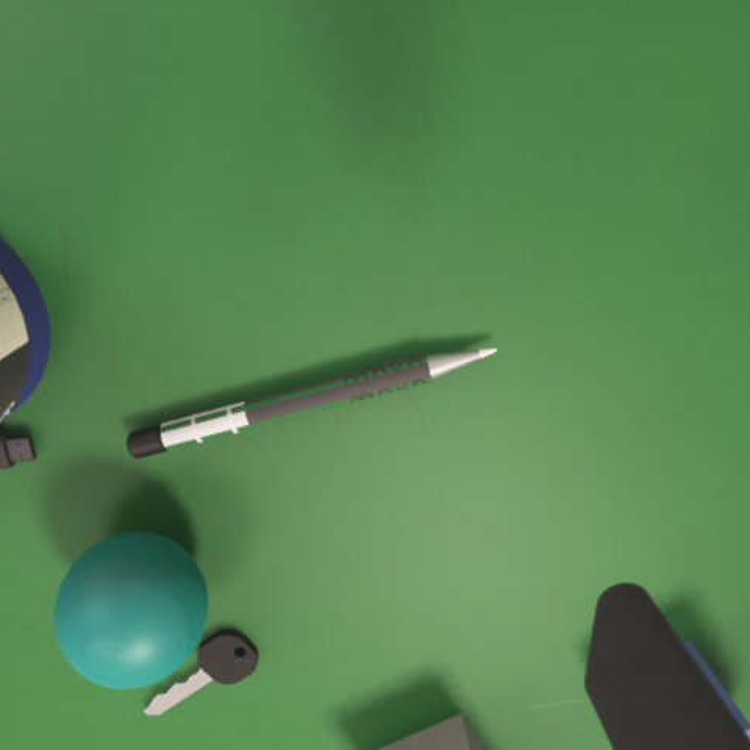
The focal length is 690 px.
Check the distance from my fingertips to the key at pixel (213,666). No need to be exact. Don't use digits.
One hundred thirty-four millimetres.
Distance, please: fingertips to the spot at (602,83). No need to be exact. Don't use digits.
One hundred fifty-three millimetres.
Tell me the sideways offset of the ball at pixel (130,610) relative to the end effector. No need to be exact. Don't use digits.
Forty-one millimetres to the left.
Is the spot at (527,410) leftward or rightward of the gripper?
Right.
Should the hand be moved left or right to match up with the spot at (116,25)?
Left.
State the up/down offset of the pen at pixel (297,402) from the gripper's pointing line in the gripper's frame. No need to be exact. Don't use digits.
Four millimetres up.
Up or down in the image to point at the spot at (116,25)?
Up.
